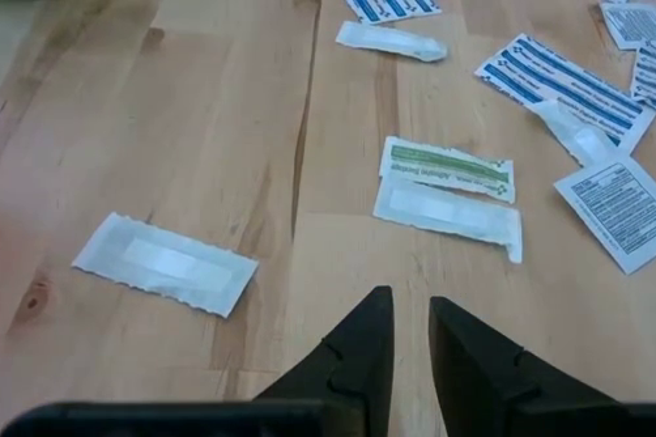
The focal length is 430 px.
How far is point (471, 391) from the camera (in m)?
0.07
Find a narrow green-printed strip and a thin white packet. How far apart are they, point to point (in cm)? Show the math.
Narrow green-printed strip: at (409, 155), depth ≈ 19.1 cm
Thin white packet: at (150, 259), depth ≈ 15.2 cm
Offset in the image plane ≈ 10.7 cm
Depth offset = 19.1 − 15.2 = 3.9 cm
Total distance = √(offset in the image plane² + depth offset²) = √(10.7² + 3.9²) = 11.4 cm
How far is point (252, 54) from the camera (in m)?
0.22
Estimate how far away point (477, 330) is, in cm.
8.3
